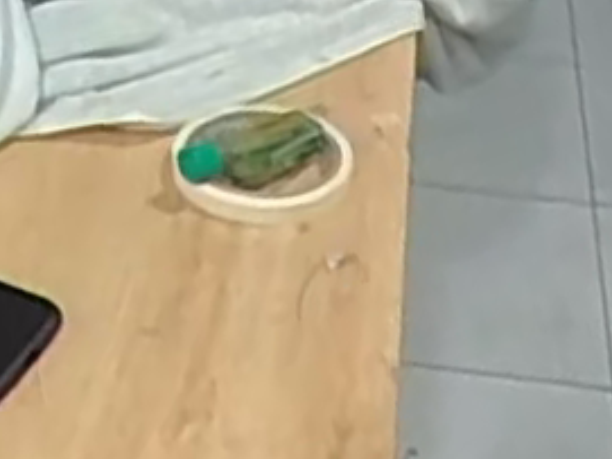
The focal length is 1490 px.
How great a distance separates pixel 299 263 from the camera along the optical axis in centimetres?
75.0

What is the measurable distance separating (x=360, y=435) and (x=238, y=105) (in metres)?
0.271

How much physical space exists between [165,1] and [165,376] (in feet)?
1.027

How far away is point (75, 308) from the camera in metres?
0.704

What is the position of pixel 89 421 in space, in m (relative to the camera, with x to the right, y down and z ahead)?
(-0.096, 0.085, 0.650)

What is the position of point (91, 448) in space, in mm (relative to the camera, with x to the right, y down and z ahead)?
(-93, 95, 637)

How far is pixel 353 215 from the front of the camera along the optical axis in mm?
777

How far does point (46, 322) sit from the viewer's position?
2.272 ft

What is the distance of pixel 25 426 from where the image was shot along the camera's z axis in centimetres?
64.3

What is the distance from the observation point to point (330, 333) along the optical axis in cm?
71.1

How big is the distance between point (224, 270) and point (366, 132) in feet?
0.475

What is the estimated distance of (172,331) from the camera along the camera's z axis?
2.298 ft

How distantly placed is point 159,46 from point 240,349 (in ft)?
0.853

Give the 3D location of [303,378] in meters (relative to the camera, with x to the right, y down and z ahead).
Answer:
(-0.001, 0.068, 0.684)

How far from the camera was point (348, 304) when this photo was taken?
0.729 metres

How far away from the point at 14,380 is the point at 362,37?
0.356 meters

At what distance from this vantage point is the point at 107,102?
841mm
